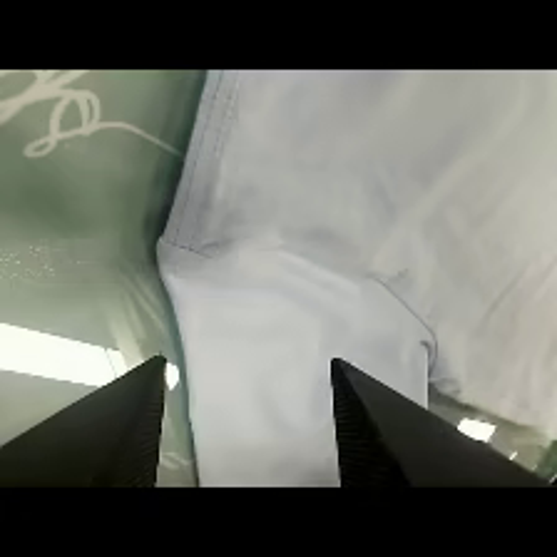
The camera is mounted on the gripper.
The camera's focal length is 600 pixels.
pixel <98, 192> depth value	16 cm.
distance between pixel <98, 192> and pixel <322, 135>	8 cm.
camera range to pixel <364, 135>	22 cm.
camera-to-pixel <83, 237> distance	17 cm.
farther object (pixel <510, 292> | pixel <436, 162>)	Pixel <510, 292>.
